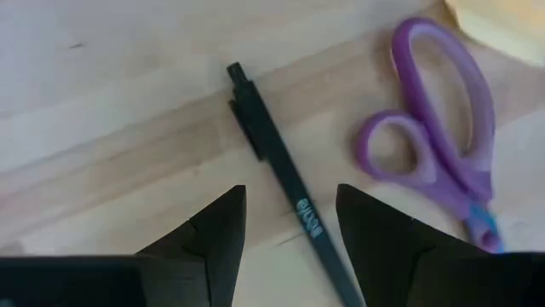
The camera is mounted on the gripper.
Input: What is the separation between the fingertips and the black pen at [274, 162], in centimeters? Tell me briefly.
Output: The straight-line distance between the gripper tips and the black pen at [274, 162] is 2.5 cm.
